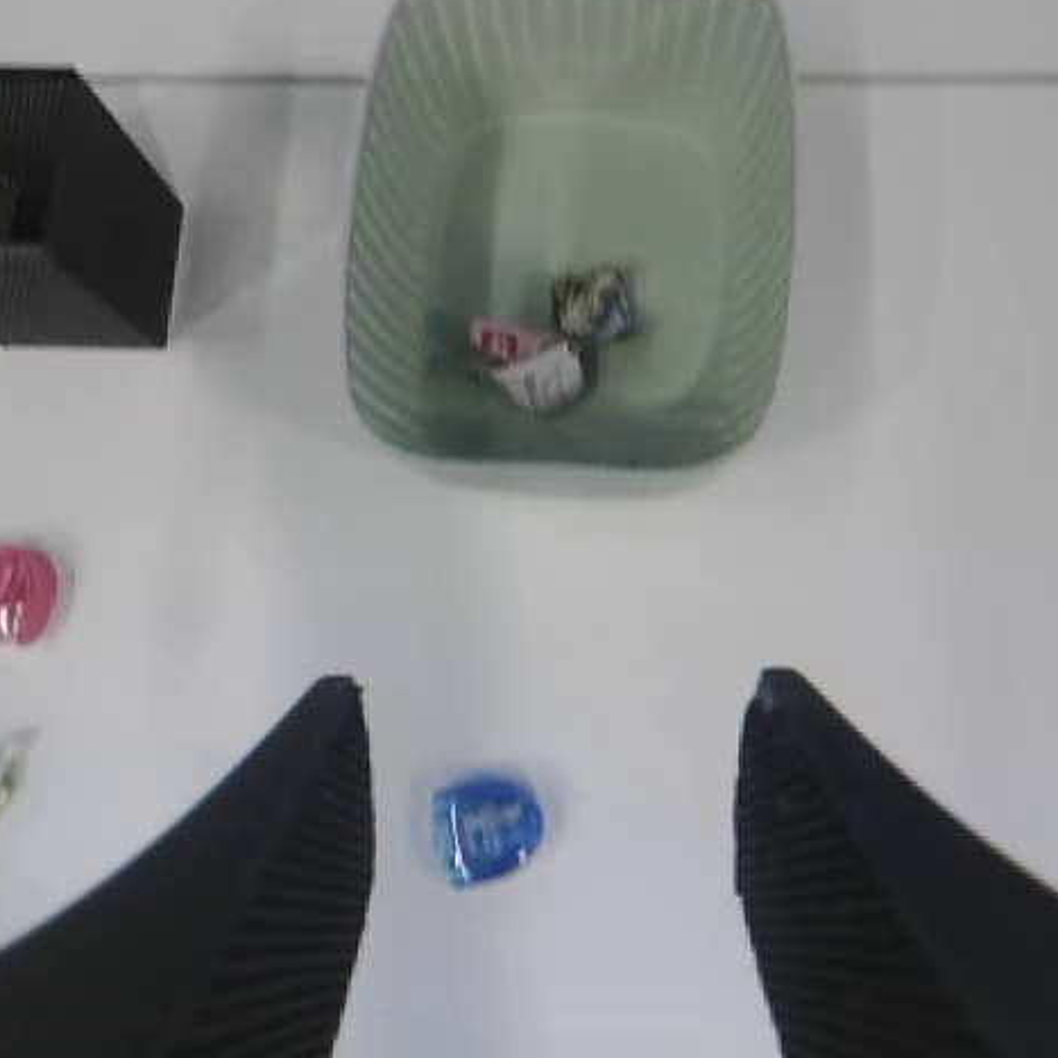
In the real world, how wide is the blue sharpener @ 488,828? Report lengths in millimeters. Leave out the unit.
42
What distance separates the blue sharpener @ 488,828 from the basket @ 397,243? Report lengths in millimeters. Leave out the unit.
229
What is the depth value of the blue sharpener @ 488,828? Report lengths in millimeters. Leave out the unit.
409
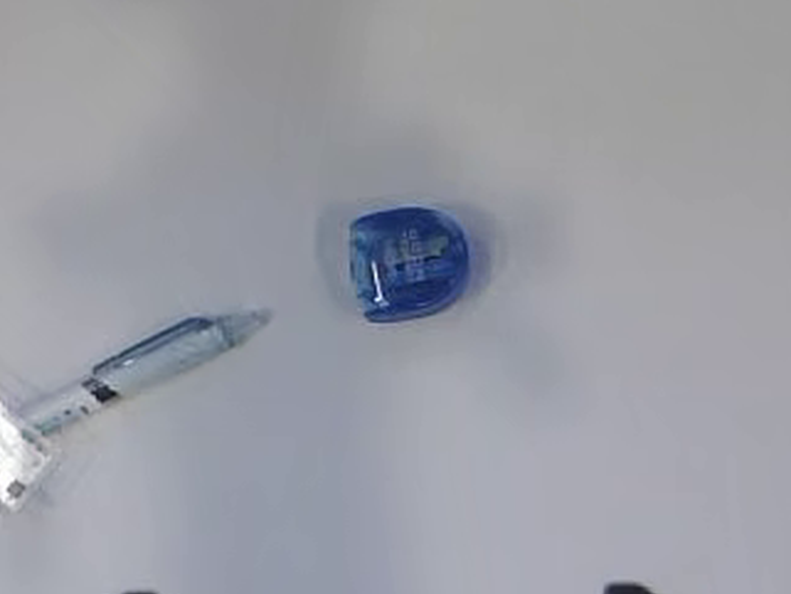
What is the depth value of the blue sharpener @ 407,262? Report lengths in millimeters. Leave out the unit.
403
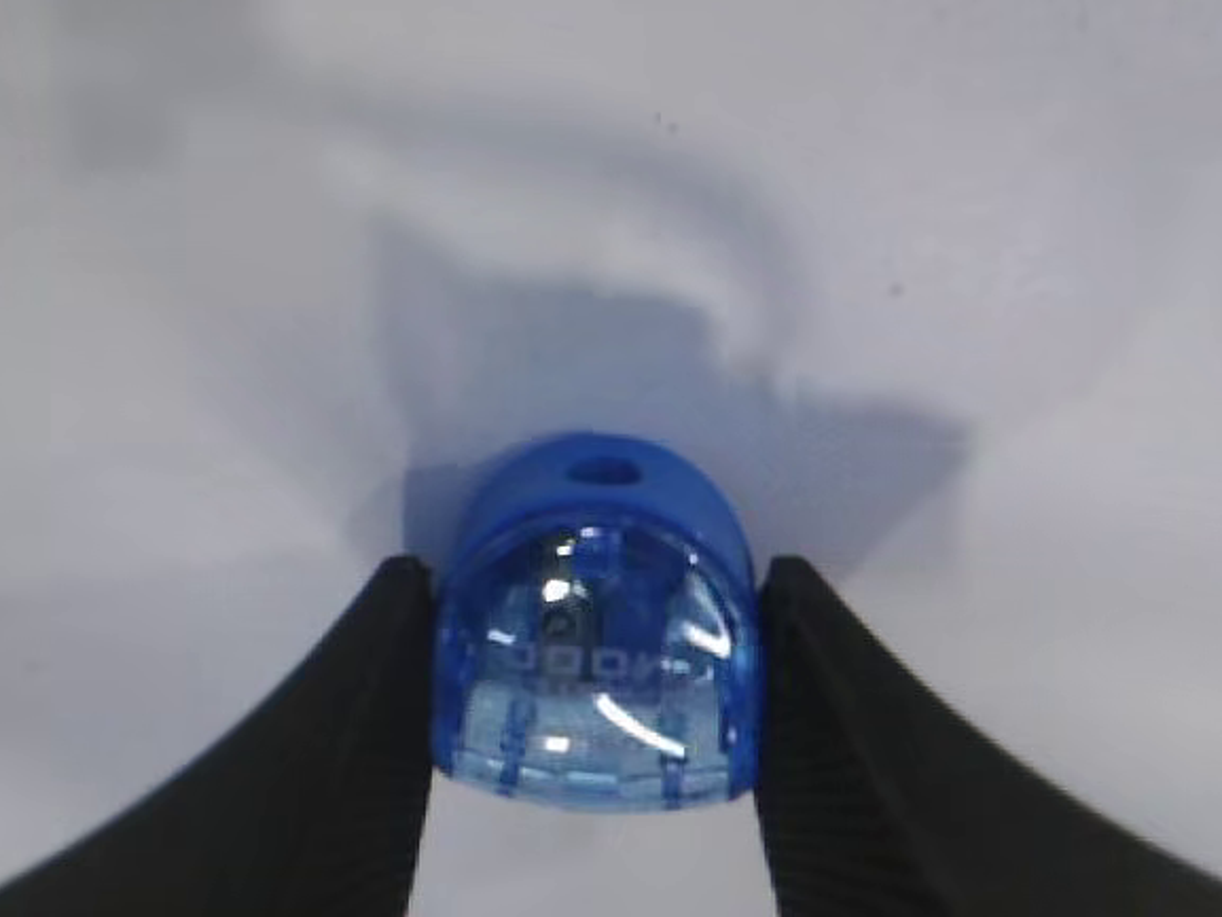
What is the depth value of the blue pencil sharpener @ 598,632? Report lengths in millimeters. Leave out the unit.
104
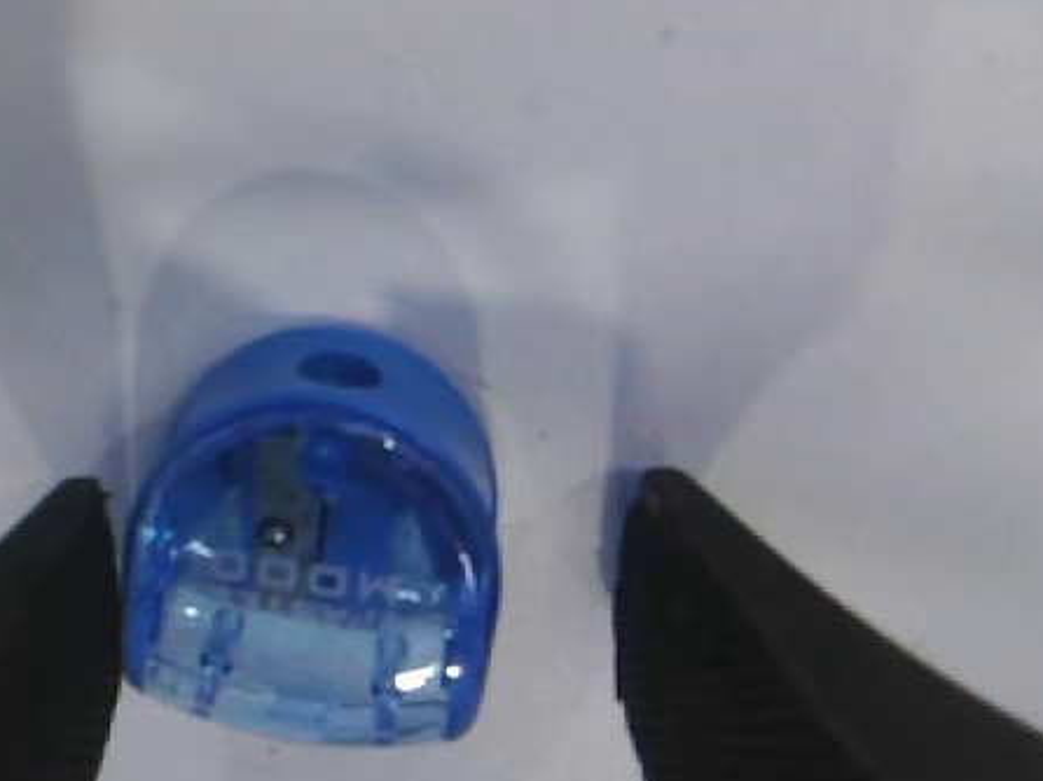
What is the depth value of the blue pencil sharpener @ 314,543? Report lengths in millimeters. Leave out the unit.
105
